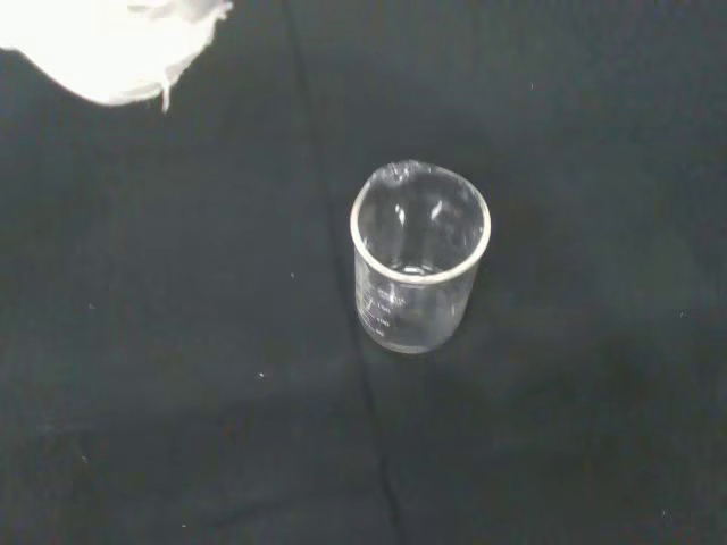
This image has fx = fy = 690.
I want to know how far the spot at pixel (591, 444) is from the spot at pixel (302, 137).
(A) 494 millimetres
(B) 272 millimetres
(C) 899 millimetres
B
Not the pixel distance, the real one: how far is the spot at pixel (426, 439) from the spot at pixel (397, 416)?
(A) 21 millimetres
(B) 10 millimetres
A
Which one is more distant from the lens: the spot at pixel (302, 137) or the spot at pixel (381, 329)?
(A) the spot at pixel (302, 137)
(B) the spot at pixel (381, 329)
A
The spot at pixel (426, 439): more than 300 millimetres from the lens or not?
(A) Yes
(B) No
A
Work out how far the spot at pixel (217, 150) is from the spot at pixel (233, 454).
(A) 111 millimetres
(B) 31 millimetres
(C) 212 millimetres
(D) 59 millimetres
C
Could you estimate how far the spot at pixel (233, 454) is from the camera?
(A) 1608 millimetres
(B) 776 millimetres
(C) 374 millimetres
C
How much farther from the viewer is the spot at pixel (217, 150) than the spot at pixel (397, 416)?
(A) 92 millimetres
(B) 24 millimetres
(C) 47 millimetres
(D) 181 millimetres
A
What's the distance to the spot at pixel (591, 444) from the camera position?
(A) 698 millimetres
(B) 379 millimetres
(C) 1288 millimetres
B
